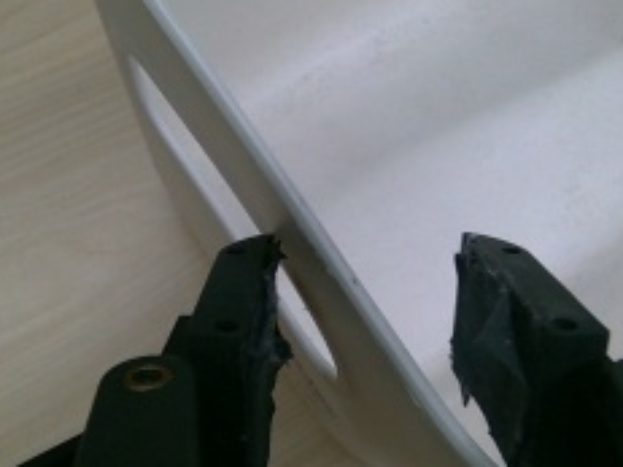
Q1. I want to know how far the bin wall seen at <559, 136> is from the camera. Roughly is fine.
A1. 25 cm

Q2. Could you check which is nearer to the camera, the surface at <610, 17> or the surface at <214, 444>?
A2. The surface at <214, 444>

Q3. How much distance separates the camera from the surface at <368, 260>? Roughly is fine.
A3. 23 cm

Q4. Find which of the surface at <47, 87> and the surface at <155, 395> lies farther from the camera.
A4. The surface at <47, 87>

